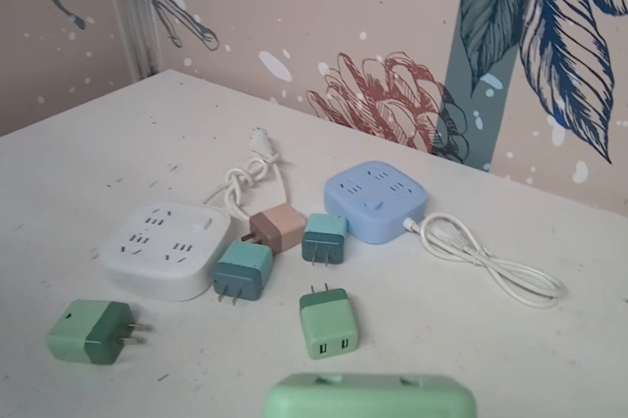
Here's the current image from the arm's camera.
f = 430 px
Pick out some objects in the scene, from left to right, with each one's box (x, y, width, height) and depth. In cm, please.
1. white plastic object: [100, 201, 132, 100], 38.5 cm
2. white cable: [202, 128, 86, 94], 56.9 cm
3. teal charger: [213, 241, 60, 61], 37.9 cm
4. teal charger: [301, 213, 47, 52], 42.3 cm
5. blue power strip: [324, 161, 104, 83], 46.6 cm
6. white cable: [403, 213, 162, 96], 41.7 cm

